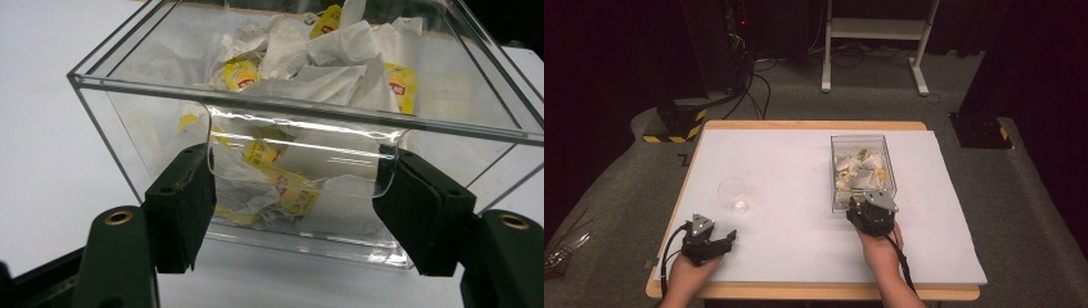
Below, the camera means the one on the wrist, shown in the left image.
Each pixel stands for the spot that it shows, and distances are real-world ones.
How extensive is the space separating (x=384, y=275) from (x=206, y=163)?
0.437 ft

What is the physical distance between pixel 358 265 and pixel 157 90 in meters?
0.148

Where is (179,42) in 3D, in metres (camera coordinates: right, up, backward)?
(-0.049, 0.060, -0.150)

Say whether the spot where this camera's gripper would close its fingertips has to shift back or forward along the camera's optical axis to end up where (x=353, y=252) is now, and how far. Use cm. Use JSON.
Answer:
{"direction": "forward", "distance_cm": 5.2}

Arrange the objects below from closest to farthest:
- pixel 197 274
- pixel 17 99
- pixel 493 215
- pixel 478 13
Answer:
pixel 493 215
pixel 197 274
pixel 17 99
pixel 478 13

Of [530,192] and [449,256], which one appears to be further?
[530,192]

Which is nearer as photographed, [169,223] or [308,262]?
[169,223]

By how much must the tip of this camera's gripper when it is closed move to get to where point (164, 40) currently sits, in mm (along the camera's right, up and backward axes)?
(-57, 58, -12)

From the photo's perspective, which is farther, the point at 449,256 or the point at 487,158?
the point at 487,158

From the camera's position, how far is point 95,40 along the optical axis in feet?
1.031

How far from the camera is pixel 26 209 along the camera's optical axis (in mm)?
178

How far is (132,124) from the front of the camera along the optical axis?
0.108 metres

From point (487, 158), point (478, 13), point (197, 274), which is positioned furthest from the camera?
point (478, 13)

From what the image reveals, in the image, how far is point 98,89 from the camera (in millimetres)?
89

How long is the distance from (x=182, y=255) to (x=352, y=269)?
4.83 inches

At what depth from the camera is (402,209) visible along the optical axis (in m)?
0.084

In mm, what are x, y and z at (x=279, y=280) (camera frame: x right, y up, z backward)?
(4, -72, -158)

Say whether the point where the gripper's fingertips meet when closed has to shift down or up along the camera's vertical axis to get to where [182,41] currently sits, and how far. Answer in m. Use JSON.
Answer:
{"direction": "up", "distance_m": 0.068}

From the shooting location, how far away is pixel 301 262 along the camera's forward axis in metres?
0.165

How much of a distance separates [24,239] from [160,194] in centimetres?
16.0

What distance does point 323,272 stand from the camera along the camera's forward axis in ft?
0.532

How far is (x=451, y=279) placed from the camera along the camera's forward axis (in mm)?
163

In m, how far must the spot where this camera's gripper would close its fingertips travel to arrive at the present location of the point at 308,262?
0.080

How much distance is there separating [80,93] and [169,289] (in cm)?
11.3

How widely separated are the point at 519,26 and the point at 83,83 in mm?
2386

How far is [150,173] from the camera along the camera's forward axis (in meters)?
0.114

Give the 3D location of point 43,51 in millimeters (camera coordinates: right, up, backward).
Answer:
(-241, 108, -294)
